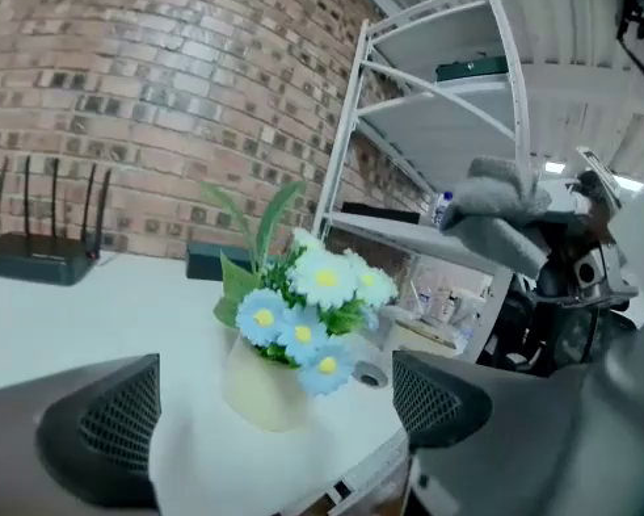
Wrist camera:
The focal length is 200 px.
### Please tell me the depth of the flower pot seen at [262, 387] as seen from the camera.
5.6 inches

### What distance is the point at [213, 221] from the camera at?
20.8 inches

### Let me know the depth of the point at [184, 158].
16.8 inches

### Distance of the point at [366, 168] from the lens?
34.9 inches

